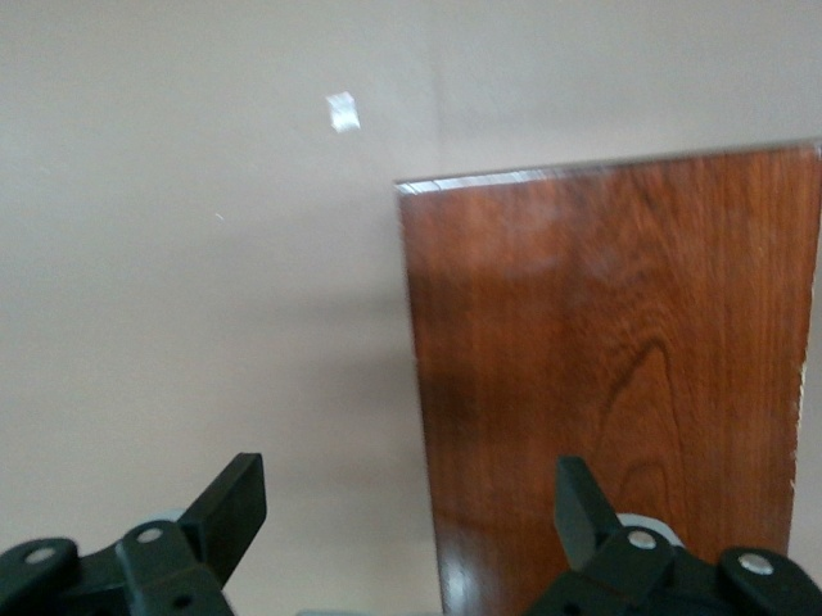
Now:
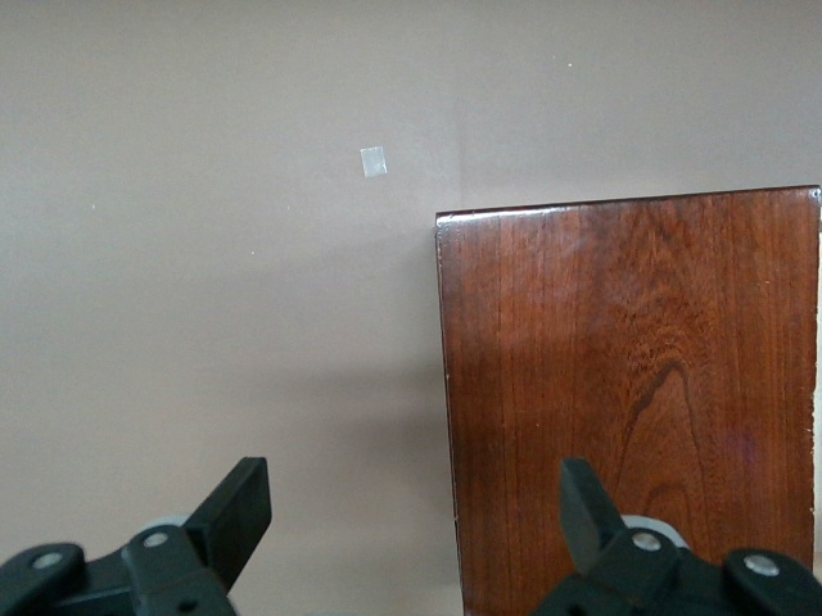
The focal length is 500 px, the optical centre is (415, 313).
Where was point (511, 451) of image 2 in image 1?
[483, 432]
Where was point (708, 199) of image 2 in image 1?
[699, 161]
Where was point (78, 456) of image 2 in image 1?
[62, 425]
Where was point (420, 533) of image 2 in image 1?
[406, 492]
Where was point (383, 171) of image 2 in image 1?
[353, 122]
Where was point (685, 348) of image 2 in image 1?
[668, 324]
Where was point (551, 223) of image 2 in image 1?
[523, 192]
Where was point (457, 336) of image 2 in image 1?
[423, 317]
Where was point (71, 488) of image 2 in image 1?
[59, 456]
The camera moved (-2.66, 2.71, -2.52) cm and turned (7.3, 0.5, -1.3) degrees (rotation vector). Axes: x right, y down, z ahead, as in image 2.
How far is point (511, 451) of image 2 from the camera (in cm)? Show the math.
In image 1: (483, 432)
Lens distortion: small
Corrected for the turn = (483, 432) rotated by (-7.3, -0.5, 1.3) degrees = (478, 503)
Disparity in y = 503 − 451 = 52 px
Pixels from centre = 503 − 313 = 190 px
Depth = (focal length × move down − pixels from centre × move ahead) ÷ disparity = (500 × 2.71 − 190 × (-2.52)) ÷ 52 = (1355 − (-478.8)) ÷ 52 = 1833.8 ÷ 52 = 35.3 cm
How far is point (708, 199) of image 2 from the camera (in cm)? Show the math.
In image 1: (699, 161)
Lens distortion: small
Corrected for the turn = (699, 161) rotated by (-7.3, -0.5, 1.3) degrees = (688, 235)
Disparity in y = 235 − 199 = 36 px
Pixels from centre = 235 − 313 = -78 px
Depth = (focal length × move down − pixels from centre × move ahead) ÷ disparity = (500 × 2.71 − (-78) × (-2.52)) ÷ 36 = (1355 − 196.56) ÷ 36 = 1158.44 ÷ 36 = 32.2 cm
